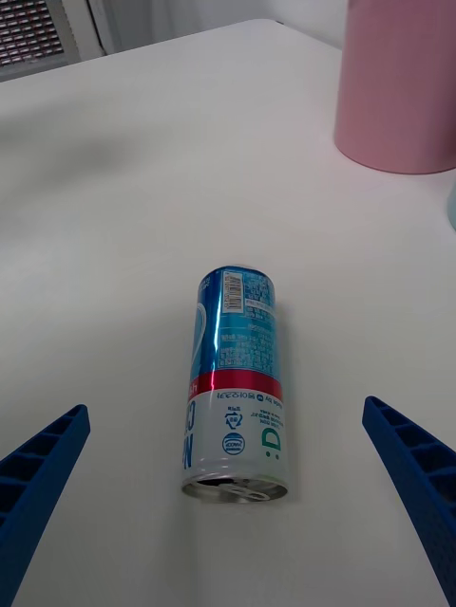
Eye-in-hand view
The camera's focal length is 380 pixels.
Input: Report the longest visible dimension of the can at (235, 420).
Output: 13.5 cm
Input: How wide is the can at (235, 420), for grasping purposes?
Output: 4.9 cm
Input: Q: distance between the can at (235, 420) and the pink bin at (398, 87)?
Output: 31.9 cm
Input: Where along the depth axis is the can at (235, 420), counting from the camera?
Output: 17.6 cm
